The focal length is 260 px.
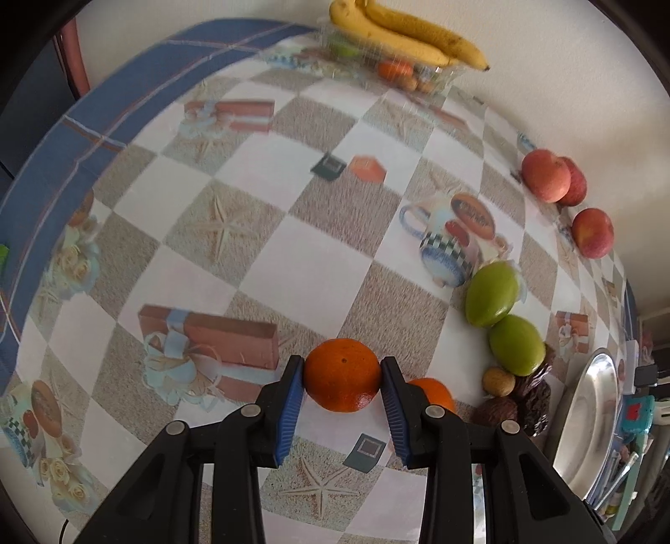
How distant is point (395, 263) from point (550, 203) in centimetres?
30.1

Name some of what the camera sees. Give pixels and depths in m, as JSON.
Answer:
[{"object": "round orange mandarin", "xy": [341, 374], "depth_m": 0.104}, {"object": "checkered printed counter cloth", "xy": [268, 234], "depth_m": 0.160}]

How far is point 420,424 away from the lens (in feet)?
0.230

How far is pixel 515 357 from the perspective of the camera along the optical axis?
0.150 meters

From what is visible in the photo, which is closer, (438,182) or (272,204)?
(272,204)

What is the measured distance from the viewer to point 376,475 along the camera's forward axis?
137mm

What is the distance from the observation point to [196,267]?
0.144 m

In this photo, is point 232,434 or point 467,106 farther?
point 467,106

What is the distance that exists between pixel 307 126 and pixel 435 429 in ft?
0.746

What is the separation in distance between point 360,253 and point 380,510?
183 millimetres

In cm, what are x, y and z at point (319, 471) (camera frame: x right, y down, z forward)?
(-1.2, 10.9, 13.1)

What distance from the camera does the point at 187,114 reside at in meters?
0.166

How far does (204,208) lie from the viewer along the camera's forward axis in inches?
6.05

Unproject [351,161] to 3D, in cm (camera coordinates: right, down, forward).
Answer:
(1.0, -10.6, 18.6)

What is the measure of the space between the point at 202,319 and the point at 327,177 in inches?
5.21

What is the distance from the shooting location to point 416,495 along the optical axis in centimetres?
13.7

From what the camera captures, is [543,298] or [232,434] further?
[543,298]

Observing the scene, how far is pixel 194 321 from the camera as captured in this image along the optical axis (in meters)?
0.136
